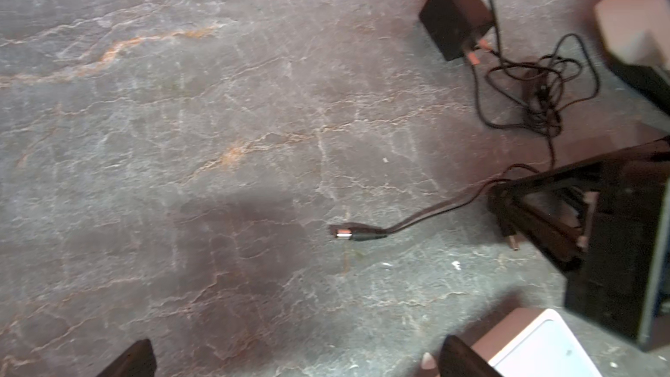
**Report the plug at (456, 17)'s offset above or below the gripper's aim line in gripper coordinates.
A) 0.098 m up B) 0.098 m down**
A)

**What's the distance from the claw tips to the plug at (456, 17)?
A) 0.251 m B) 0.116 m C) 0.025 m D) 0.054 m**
A)

